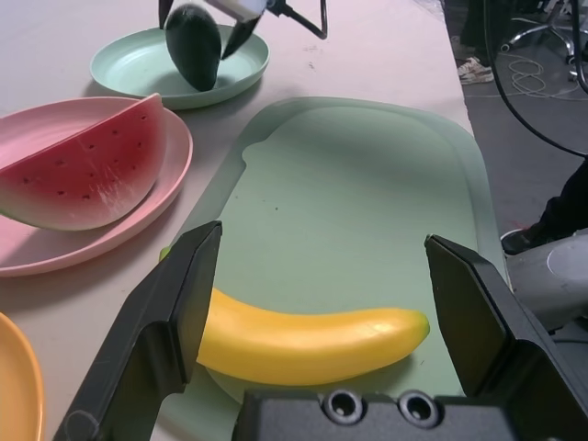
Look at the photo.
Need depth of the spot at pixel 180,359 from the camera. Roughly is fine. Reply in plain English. The scene depth at the spot at pixel 180,359 is 0.09 m.
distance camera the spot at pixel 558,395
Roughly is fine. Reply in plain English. Seen from the camera, the spot at pixel 558,395 lies at a depth of 0.07 m.
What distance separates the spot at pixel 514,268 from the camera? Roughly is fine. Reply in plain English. Judging by eye, the spot at pixel 514,268 is 0.43 m from the camera.
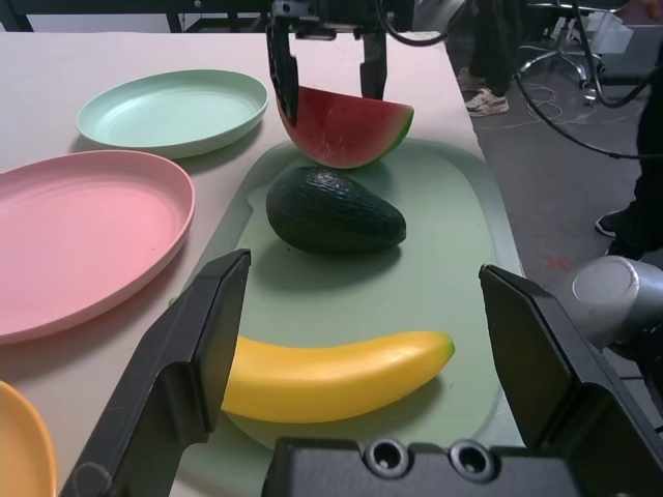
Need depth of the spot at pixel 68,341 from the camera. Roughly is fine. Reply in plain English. The scene depth at the spot at pixel 68,341 is 0.23 m.
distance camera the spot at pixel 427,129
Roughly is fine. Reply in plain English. Seen from the camera, the spot at pixel 427,129 lies at a depth of 0.40 m.
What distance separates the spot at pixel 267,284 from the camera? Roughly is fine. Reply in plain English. Judging by eye, the spot at pixel 267,284 is 0.25 m from the camera.
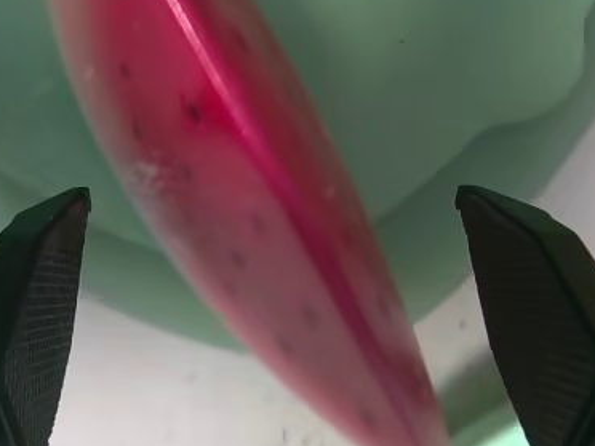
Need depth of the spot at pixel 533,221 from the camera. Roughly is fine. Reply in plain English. The scene depth at the spot at pixel 533,221 is 0.11 m.
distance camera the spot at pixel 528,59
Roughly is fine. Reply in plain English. Seen from the camera, the spot at pixel 528,59 lies at a depth of 0.17 m.
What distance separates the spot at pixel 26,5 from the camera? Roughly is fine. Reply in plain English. Judging by eye, the spot at pixel 26,5 is 0.13 m from the camera.
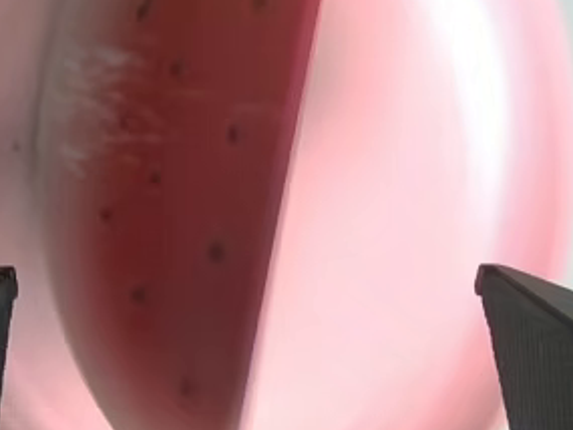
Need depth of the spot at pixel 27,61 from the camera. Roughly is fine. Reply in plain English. The scene depth at the spot at pixel 27,61 is 0.15 m.
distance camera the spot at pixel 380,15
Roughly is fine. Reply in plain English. Seen from the camera, the spot at pixel 380,15 lies at a depth of 0.19 m.
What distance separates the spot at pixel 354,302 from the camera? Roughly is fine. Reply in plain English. Judging by eye, the spot at pixel 354,302 is 0.20 m from the camera.
